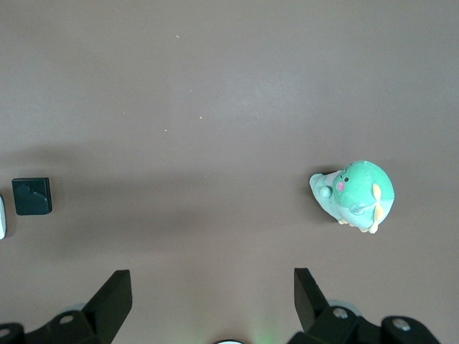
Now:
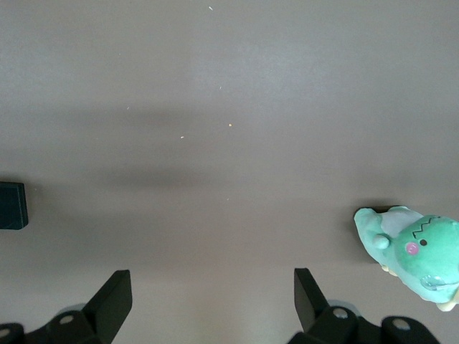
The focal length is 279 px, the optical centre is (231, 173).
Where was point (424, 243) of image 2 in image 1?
[347, 179]
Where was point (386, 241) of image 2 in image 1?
[327, 189]
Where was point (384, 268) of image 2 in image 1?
[339, 221]
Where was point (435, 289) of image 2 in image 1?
[359, 212]
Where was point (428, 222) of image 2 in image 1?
[350, 165]
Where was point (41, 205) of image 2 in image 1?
[62, 194]
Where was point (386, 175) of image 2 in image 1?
[329, 145]
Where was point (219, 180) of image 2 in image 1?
[197, 162]
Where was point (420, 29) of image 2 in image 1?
[330, 35]
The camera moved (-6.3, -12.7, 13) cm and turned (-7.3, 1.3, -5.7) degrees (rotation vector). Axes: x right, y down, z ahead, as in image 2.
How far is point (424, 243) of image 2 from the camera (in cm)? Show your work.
Same point in image 1: (347, 179)
Lens distortion: small
With the camera's turn undone = (347, 179) rotated by (7.3, -1.3, 5.7) degrees = (341, 155)
Parallax in y = 155 - 243 = -88 px
Pixels from centre = 155 - 173 = -18 px
Depth = (focal length × move down - pixels from centre × move ahead) / parallax = (279 × (-12.7) - (-18) × 13) / (-88) = (-3543.3 - (-234)) / (-88) = -3309.3 / (-88) = 37.6 cm
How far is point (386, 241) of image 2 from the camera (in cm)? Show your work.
Same point in image 1: (327, 189)
Lens distortion: small
With the camera's turn undone = (327, 189) rotated by (7.3, -1.3, 5.7) degrees = (320, 163)
Parallax in y = 163 - 241 = -78 px
Pixels from centre = 163 - 173 = -10 px
Depth = (focal length × move down - pixels from centre × move ahead) / parallax = (279 × (-12.7) - (-10) × 13) / (-78) = (-3543.3 - (-130)) / (-78) = -3413.3 / (-78) = 43.8 cm
